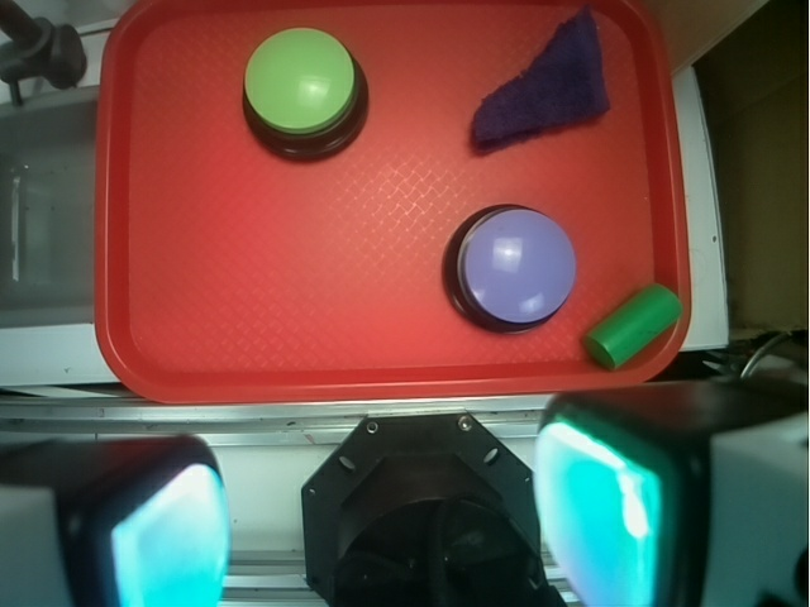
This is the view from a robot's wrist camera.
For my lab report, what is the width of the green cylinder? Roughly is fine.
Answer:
I'd estimate 31 mm.
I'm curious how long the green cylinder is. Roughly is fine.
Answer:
Maybe 71 mm.
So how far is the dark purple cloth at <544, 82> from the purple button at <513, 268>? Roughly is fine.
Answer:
That's roughly 136 mm.
